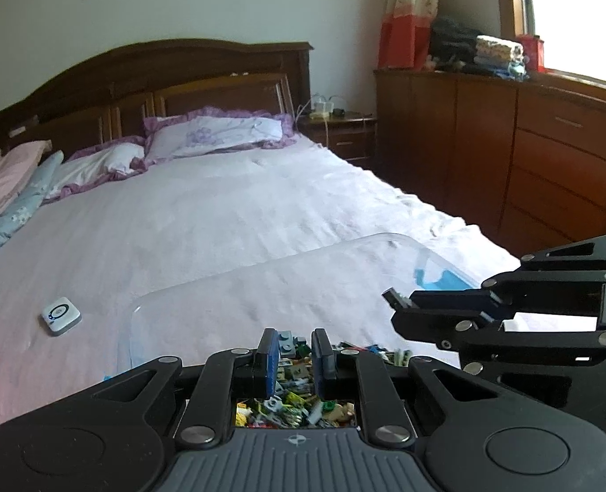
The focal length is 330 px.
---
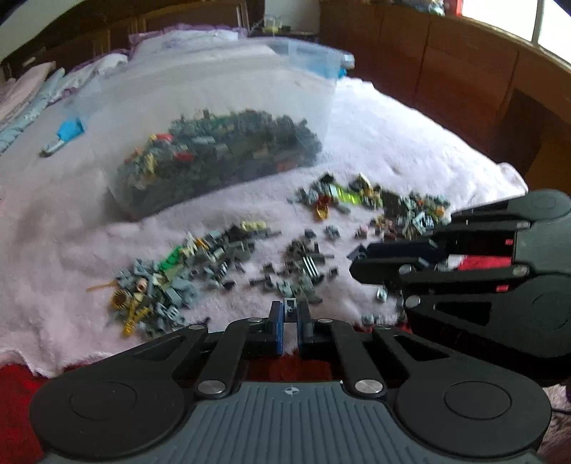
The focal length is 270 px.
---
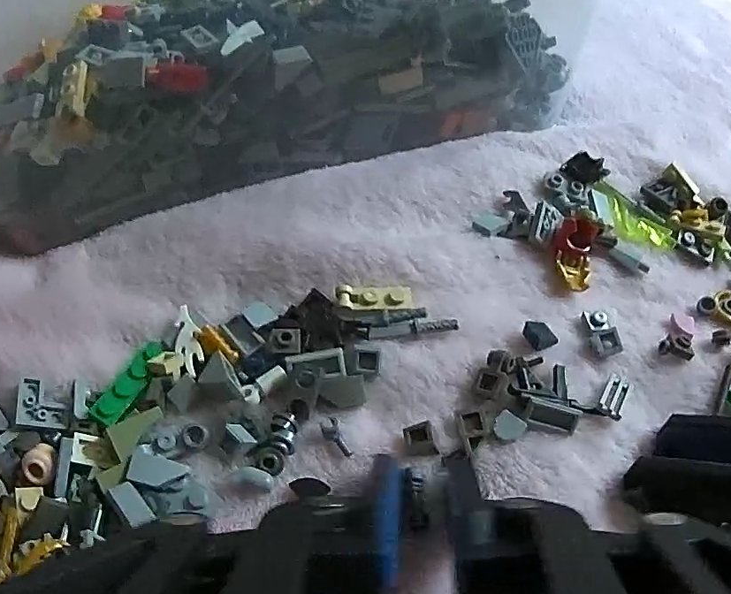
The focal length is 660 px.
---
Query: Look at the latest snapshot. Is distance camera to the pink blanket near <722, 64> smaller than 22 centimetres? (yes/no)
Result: no
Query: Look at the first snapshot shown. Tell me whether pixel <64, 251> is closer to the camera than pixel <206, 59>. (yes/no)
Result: yes
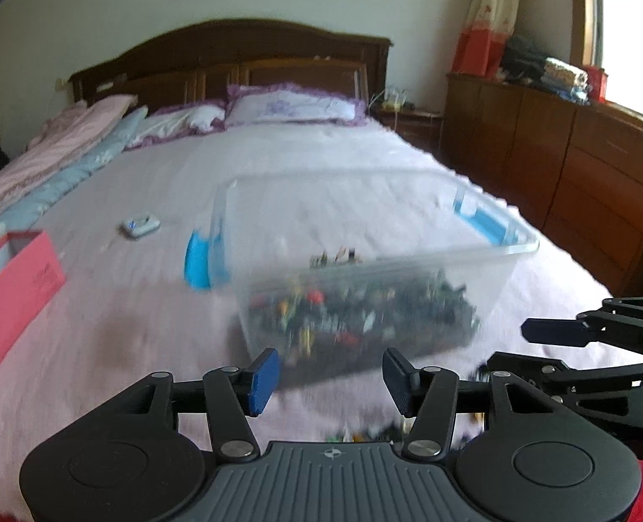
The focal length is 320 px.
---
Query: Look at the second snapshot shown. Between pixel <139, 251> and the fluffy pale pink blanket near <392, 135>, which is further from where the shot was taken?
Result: the fluffy pale pink blanket near <392, 135>
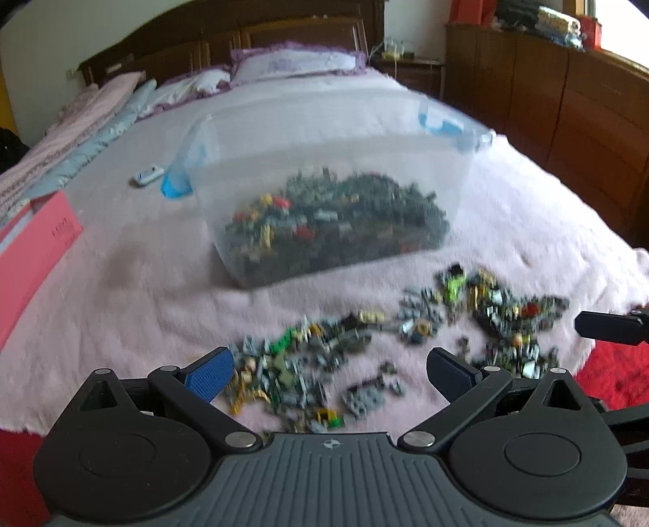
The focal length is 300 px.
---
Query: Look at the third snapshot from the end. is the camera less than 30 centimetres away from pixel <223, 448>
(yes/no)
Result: yes
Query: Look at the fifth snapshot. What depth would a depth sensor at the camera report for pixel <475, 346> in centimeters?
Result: 23.7 centimetres
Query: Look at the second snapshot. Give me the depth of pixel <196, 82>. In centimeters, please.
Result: 17.3 centimetres
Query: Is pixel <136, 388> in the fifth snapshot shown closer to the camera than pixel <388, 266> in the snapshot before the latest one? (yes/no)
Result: yes
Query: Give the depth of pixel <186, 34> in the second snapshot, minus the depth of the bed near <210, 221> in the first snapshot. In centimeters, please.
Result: 43.5 centimetres
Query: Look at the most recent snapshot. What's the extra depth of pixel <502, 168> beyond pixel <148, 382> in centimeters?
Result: 38.4 centimetres
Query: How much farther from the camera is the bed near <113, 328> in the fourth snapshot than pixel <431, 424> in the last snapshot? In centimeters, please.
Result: 25.4 centimetres
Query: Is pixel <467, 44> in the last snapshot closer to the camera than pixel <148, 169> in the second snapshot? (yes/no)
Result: no
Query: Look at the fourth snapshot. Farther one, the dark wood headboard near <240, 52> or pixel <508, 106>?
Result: the dark wood headboard near <240, 52>
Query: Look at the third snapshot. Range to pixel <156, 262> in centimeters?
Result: 21.2 centimetres
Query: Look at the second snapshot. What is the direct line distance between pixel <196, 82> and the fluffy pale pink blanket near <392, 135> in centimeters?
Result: 32.1 centimetres
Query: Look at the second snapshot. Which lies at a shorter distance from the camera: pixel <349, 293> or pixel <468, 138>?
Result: pixel <349, 293>
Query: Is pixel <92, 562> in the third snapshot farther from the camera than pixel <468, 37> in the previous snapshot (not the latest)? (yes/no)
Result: no
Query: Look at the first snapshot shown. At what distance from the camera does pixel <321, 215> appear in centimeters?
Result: 74.4 centimetres
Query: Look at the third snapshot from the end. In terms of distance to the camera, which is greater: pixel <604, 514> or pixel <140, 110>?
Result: pixel <140, 110>
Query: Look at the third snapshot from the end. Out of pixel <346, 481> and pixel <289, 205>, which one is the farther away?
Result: pixel <289, 205>
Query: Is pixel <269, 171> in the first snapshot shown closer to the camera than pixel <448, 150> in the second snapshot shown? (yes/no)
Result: no
